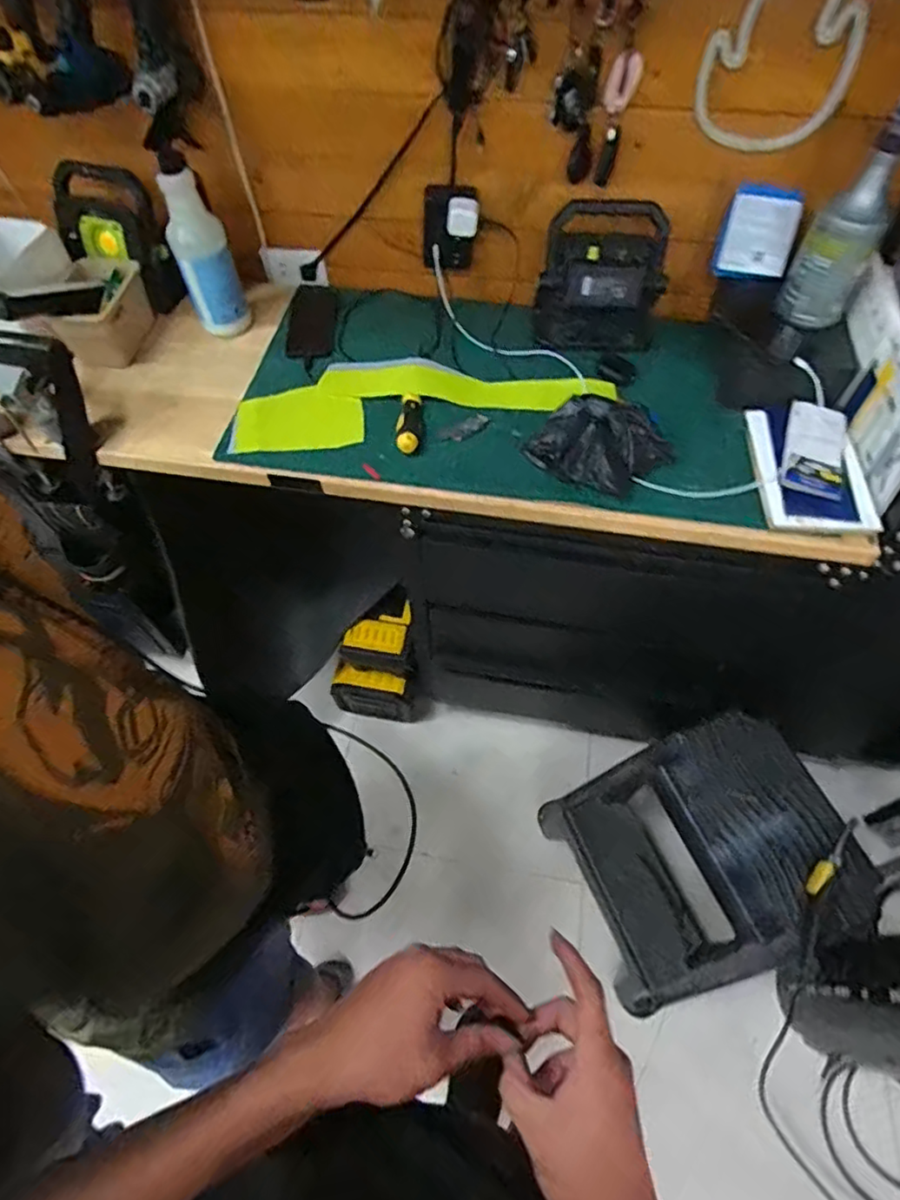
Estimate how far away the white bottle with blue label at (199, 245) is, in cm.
97.9
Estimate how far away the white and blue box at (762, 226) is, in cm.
91.7
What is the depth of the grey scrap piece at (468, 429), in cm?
94.0
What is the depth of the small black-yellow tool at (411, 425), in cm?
92.1
